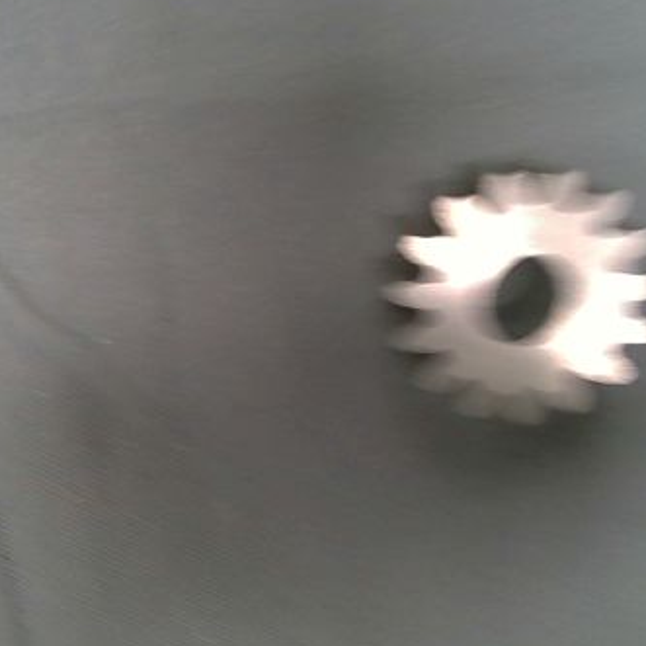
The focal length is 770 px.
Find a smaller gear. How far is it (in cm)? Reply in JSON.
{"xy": [543, 219], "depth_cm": 14.0}
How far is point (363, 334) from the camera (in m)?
0.153
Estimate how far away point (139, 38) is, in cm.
13.7
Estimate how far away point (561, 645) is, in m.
0.175
